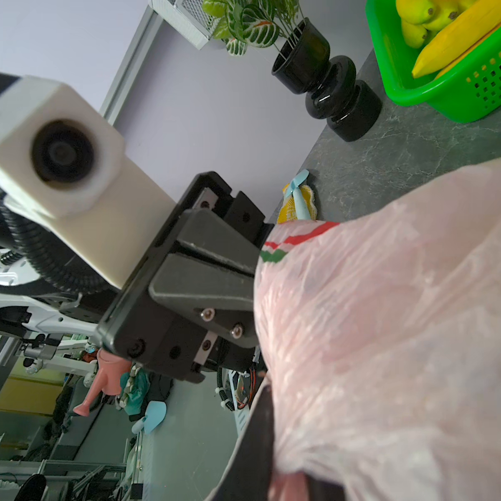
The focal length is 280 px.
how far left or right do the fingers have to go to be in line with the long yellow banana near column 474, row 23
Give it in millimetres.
right by 190
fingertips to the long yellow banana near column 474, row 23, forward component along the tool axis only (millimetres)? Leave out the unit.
290
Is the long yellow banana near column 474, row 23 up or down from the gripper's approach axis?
up
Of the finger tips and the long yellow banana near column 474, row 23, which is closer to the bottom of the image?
the finger tips
